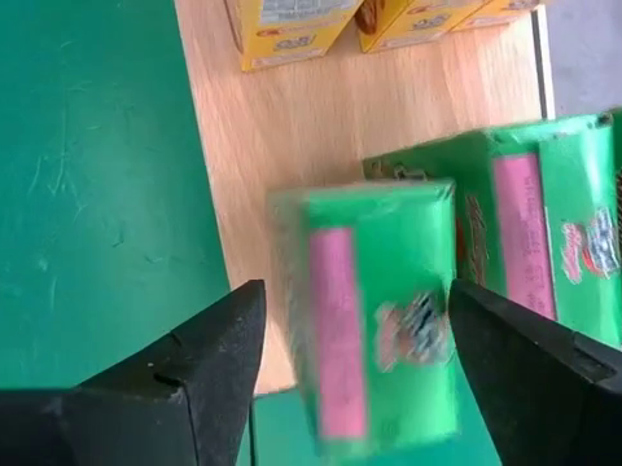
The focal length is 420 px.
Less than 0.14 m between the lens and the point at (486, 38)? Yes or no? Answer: No.
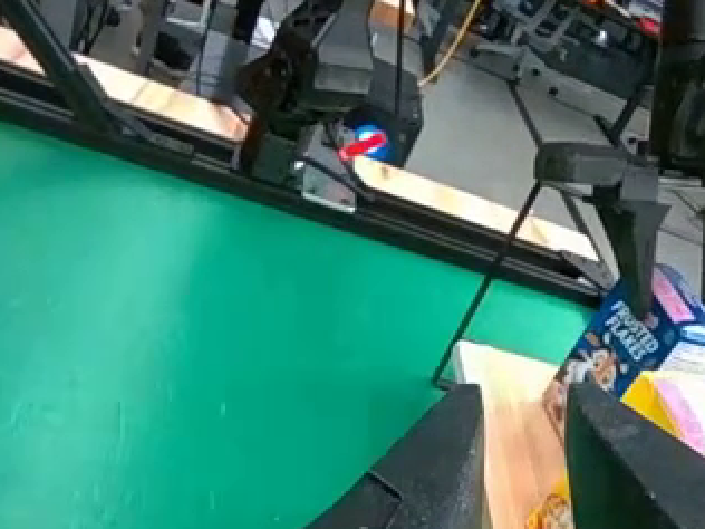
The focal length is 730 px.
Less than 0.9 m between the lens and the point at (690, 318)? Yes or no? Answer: Yes.
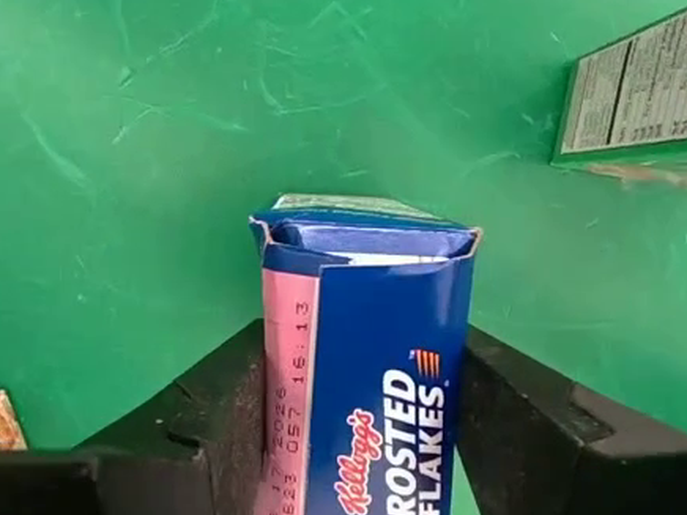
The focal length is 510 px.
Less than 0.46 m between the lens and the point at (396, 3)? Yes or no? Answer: Yes.
